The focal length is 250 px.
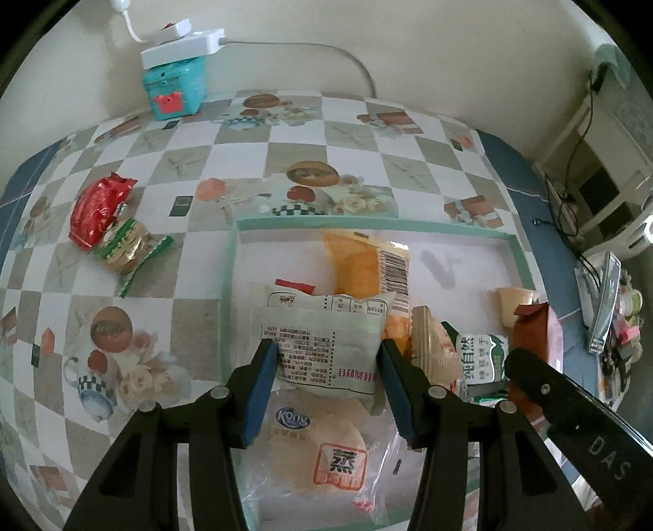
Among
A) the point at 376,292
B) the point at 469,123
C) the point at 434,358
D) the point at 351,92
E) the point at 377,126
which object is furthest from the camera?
the point at 469,123

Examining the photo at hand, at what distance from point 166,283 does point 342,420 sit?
0.534ft

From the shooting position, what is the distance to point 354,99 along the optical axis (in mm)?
306

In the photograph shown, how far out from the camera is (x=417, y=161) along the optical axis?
274mm

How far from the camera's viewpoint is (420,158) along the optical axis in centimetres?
27.9

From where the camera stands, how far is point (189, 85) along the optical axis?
21.3cm

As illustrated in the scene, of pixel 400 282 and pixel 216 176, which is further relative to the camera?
pixel 216 176

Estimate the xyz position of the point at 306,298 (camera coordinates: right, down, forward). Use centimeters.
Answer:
(-0.9, 0.9, 12.4)

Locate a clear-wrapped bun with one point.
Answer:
[318,454]

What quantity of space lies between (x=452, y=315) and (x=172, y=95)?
0.415m

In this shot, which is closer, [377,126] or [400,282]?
[400,282]

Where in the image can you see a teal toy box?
[176,88]

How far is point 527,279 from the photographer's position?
0.207 m

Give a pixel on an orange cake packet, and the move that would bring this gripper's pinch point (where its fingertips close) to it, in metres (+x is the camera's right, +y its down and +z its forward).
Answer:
[359,262], offset (0.022, -0.047, 0.027)

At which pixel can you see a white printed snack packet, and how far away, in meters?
(323, 327), 0.117 meters

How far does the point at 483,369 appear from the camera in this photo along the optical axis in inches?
6.18

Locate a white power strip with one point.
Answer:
(184,45)

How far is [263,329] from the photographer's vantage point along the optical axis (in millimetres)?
127

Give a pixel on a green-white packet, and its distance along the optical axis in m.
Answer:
[482,355], 0.161 m

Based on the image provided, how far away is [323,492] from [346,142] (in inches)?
12.80

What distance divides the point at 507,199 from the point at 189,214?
0.409 m

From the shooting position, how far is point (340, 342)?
0.114 meters

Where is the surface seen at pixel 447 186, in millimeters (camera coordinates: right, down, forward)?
(149, -116, 266)
